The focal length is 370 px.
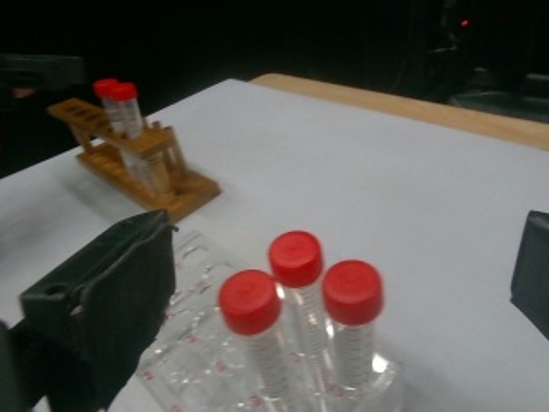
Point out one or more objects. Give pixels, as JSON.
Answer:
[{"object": "clear rack", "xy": [199, 342]}]

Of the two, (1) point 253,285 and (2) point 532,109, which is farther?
(2) point 532,109

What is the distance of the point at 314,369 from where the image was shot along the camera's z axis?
0.544 feet

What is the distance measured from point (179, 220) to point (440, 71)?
1.73m

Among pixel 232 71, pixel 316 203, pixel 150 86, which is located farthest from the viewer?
pixel 232 71

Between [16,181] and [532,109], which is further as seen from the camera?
[532,109]

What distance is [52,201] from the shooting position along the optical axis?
1.539ft

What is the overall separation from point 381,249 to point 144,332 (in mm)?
251

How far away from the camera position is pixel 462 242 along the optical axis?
0.29 m

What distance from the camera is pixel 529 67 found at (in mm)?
1401

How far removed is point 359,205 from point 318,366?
21.0 centimetres

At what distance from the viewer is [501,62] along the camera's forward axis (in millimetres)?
1625

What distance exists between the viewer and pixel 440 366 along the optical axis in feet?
0.71

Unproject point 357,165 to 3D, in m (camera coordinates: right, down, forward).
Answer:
(0.093, -0.045, 0.407)

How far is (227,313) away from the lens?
0.12m

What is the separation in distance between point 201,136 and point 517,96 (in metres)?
1.52

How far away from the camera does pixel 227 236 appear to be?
354 mm

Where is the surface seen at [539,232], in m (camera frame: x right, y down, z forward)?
(0.056, 0.006, 0.074)
